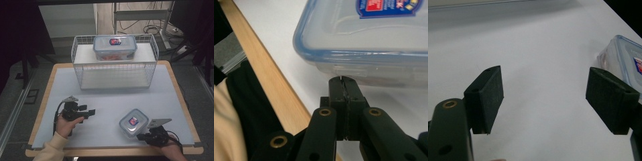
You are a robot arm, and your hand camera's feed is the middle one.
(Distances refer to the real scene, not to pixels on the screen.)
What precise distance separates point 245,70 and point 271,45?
154mm

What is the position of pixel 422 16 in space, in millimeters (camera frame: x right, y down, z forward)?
(95, -59, 129)

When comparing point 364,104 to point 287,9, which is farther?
point 287,9

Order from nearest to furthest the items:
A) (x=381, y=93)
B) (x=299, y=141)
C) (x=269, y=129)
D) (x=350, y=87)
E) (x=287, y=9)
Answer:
(x=299, y=141)
(x=350, y=87)
(x=381, y=93)
(x=287, y=9)
(x=269, y=129)

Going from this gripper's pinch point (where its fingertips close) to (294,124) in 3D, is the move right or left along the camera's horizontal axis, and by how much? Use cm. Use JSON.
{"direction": "left", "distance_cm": 4.1}

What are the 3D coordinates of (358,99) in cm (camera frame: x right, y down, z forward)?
(2.0, 1.0, 7.6)

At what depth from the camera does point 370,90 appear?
11.5 cm

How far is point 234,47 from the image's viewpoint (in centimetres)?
119.2

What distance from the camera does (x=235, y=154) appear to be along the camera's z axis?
21.8 centimetres

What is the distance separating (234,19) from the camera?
27.4cm

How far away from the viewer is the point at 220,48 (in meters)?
1.242

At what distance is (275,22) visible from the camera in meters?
0.205

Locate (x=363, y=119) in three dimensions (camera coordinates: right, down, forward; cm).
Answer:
(2.0, 1.8, 6.6)

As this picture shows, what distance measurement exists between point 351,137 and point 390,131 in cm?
2.6

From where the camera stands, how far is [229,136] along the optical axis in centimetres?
23.2

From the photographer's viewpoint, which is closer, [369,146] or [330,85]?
[369,146]

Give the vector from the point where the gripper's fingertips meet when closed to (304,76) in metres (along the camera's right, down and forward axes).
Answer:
(-0.032, -0.010, 0.044)

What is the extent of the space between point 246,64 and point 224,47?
3.708 feet

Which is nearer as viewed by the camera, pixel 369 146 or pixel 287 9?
pixel 369 146

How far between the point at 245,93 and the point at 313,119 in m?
0.256

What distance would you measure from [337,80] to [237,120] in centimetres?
22.4

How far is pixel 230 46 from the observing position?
121.4 cm

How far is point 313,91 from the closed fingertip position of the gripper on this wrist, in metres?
0.035

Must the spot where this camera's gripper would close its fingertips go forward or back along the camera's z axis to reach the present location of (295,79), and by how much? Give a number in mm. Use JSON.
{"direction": "forward", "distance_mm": 46}

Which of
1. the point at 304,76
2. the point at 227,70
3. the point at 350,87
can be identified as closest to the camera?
the point at 350,87

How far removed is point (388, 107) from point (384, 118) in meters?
0.042

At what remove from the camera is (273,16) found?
213 mm
